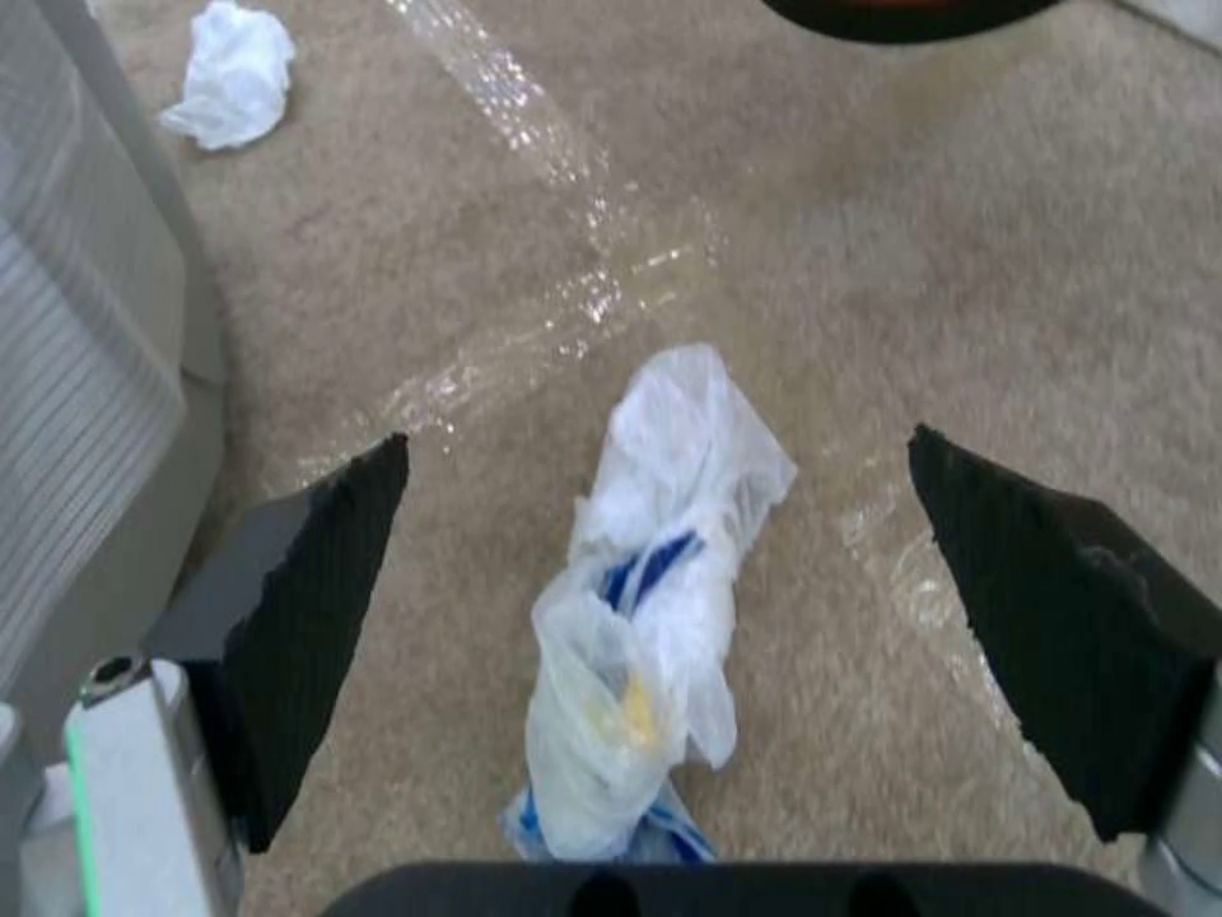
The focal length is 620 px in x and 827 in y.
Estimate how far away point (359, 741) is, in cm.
21.8
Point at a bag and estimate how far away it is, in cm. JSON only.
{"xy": [649, 637], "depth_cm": 17.7}
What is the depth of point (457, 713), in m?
0.219
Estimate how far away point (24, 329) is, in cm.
15.9
